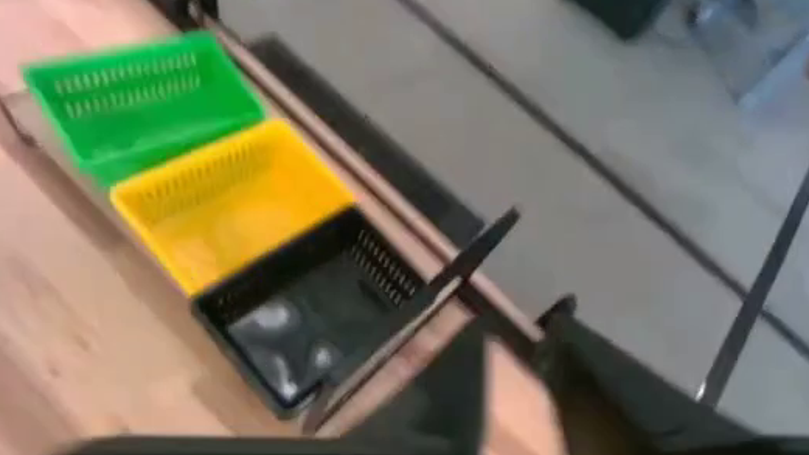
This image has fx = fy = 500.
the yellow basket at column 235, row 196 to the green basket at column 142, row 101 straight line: 13.5cm
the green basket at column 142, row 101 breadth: 16.6cm
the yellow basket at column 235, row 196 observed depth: 47.9cm
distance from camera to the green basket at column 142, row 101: 48.6cm
